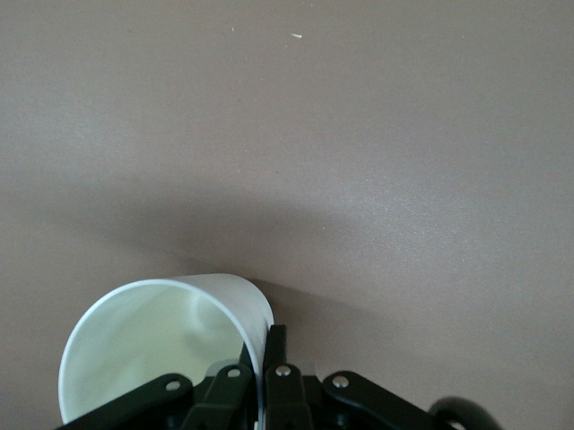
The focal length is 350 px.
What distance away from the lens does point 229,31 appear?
0.684 ft

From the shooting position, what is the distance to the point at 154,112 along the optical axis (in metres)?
0.211

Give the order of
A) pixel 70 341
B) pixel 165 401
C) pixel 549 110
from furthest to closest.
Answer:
pixel 549 110, pixel 70 341, pixel 165 401

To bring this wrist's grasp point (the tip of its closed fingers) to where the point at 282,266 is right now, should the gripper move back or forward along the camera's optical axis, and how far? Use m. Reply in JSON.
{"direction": "forward", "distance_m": 0.039}

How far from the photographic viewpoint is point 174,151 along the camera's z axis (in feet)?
0.686

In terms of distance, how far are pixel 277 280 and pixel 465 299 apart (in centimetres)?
10.7

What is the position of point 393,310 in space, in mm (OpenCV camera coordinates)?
(59, 54, 197)

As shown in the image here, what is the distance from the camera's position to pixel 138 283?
0.420 feet

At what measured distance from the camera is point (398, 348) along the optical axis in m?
0.197

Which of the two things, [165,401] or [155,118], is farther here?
[155,118]

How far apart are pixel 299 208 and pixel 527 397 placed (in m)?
0.165

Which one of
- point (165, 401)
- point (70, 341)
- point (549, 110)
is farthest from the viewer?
point (549, 110)

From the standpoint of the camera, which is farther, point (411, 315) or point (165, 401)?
point (411, 315)

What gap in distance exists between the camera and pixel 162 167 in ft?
0.687

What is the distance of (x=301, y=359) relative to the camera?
7.90 inches

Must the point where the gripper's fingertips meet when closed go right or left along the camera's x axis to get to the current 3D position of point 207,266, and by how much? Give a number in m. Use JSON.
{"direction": "left", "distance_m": 0.038}

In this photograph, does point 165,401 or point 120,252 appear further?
point 120,252

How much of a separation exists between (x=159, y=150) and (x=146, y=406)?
0.151 metres

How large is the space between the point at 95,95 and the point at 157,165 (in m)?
0.060

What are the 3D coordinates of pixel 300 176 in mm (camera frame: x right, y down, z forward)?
(7, -24, 203)

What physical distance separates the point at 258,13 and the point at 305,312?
0.590 feet

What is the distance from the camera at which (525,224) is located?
193mm

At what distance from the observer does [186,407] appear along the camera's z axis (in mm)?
107

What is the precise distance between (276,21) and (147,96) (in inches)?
3.55

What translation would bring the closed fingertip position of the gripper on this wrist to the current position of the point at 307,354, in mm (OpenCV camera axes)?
(21, 20, 37)

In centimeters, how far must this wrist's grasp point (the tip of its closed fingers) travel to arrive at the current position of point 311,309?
4.5

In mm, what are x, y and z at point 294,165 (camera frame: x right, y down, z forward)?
(3, -30, 204)
